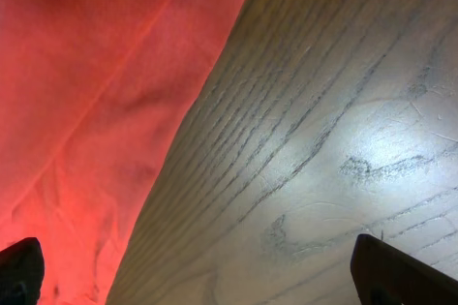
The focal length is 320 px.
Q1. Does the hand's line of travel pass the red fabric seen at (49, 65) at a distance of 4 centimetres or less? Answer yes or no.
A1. no

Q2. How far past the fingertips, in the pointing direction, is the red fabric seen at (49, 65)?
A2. 10.9 centimetres

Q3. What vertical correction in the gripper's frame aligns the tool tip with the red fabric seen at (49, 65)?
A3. 3.9 centimetres up

